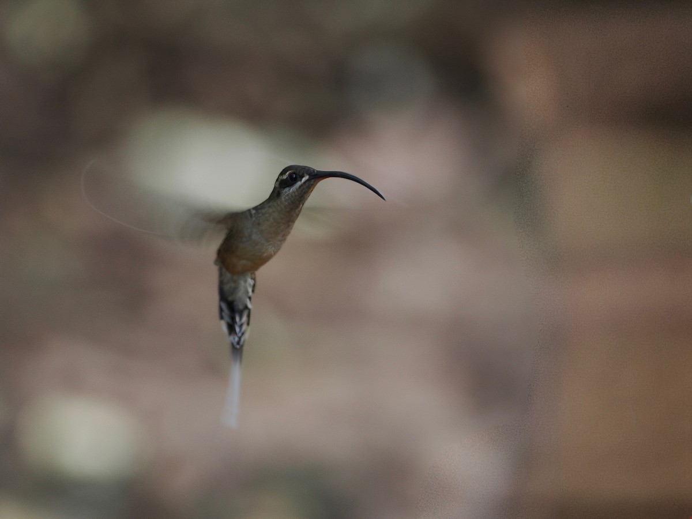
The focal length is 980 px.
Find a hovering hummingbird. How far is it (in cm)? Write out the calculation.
Position in the image: (243, 252)
Endpoints: (222, 420), (287, 166)
Size in the image = √((287 − 222)² + (420 − 166)²) = 262 px
Physical size ≈ 12.4 cm
Depth = focal length × physical size / size in the image = 980 × 12.4 / 262 = 46.4 cm
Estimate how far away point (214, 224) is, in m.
0.476
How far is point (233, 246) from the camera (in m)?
0.471
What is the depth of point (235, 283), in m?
0.507
